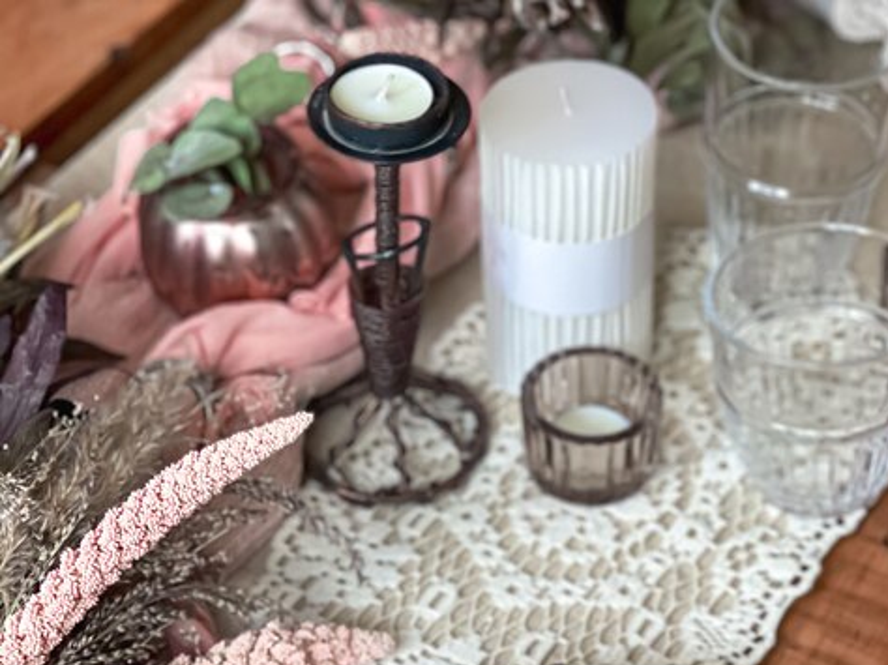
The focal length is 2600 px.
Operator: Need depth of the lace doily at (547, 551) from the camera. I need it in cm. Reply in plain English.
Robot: The range from the camera to the lace doily at (547, 551) is 97 centimetres.
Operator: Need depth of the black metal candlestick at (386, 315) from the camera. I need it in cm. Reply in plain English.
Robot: The range from the camera to the black metal candlestick at (386, 315) is 93 centimetres.
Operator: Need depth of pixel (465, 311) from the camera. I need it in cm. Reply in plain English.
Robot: The range from the camera to pixel (465, 311) is 106 centimetres.
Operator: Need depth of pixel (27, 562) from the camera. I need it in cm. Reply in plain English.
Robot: The range from the camera to pixel (27, 562) is 86 centimetres.
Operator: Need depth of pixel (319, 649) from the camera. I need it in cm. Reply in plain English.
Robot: The range from the camera to pixel (319, 649) is 91 centimetres.
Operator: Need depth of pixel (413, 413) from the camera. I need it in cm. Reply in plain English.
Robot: The range from the camera to pixel (413, 413) is 102 centimetres.
